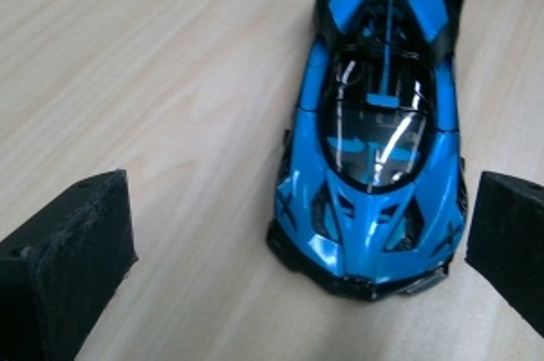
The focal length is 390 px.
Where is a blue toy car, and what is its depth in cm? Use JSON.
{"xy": [371, 201], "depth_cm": 13.8}
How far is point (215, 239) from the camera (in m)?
0.155
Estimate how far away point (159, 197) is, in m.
0.164
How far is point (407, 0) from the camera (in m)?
0.175
